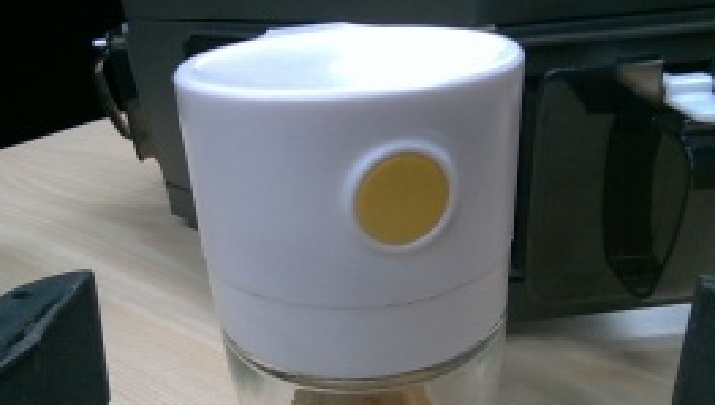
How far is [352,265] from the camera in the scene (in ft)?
0.291

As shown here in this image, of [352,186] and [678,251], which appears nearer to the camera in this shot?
[352,186]

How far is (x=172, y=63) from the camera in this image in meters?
0.280

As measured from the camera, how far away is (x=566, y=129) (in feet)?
0.562

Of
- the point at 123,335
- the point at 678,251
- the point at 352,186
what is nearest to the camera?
the point at 352,186

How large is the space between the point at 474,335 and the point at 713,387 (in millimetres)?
36

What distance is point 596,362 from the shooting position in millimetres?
215

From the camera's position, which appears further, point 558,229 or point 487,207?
point 558,229

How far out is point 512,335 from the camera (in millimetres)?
233

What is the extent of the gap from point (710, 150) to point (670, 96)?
0.019 m

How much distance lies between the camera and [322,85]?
0.082 m

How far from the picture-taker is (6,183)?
437 mm

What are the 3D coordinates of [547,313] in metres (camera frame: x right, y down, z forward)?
(0.069, 0.041, 0.216)

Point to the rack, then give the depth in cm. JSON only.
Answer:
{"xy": [517, 6], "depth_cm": 17.5}

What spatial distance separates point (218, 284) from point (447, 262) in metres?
0.039

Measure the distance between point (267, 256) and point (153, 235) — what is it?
265 mm

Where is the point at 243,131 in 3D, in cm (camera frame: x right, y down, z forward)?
(-1.6, -1.0, 8.4)

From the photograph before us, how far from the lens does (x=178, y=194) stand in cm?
32.6
